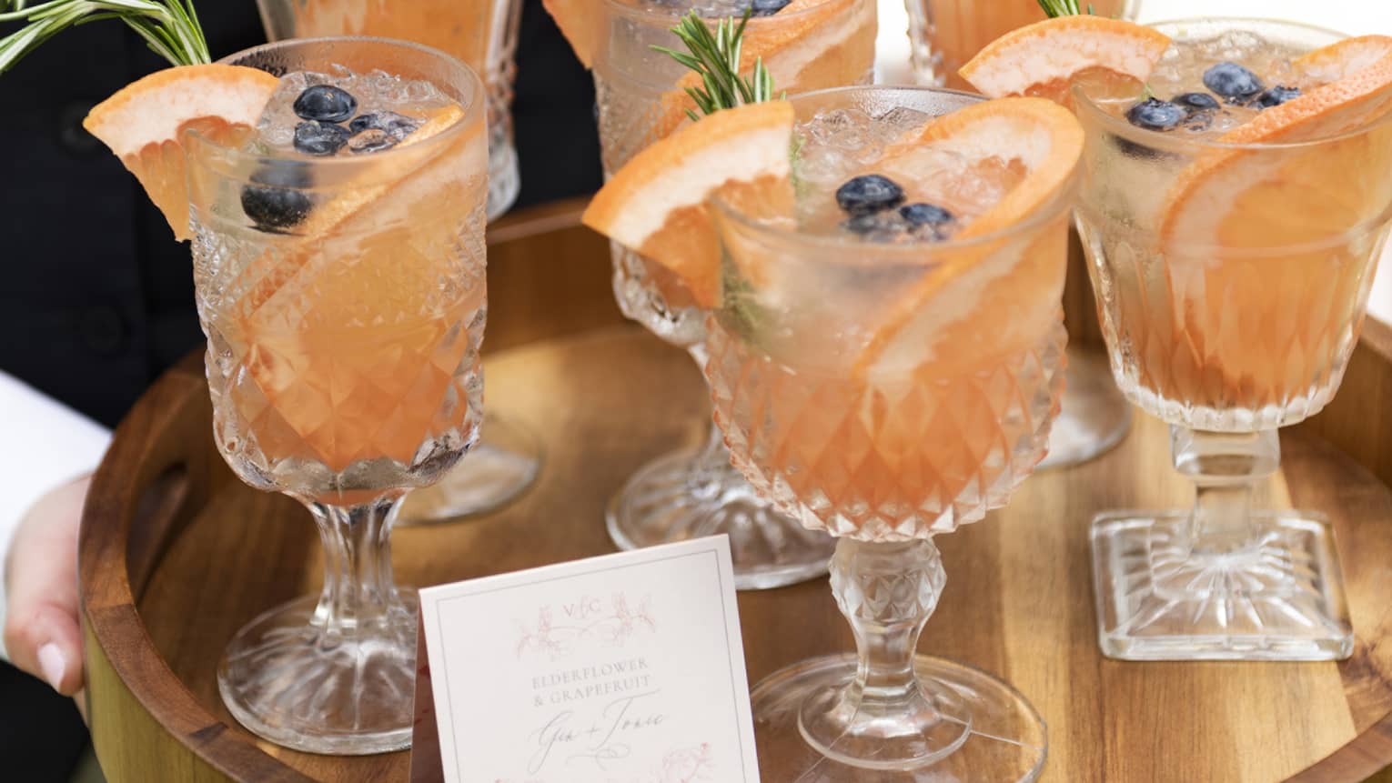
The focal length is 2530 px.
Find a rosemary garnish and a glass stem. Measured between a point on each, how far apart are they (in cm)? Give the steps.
Rosemary garnish: pixel (711, 102), depth ~ 56.6 cm
Glass stem: pixel (887, 620), depth ~ 59.2 cm
Difference across the image ~ 12.5 cm
Depth difference = 59.2 - 56.6 = 2.6 cm
Total distance = sqrt(difference across the image**2 + depth difference**2) = sqrt(12.5**2 + 2.6**2) = 12.8 cm
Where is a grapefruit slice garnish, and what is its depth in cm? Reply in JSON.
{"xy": [987, 267], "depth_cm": 52.2}
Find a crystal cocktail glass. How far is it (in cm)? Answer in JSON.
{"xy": [341, 383], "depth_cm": 58.5}
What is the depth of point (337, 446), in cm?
59.5
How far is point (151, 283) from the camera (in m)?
0.874
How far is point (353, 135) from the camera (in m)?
0.579
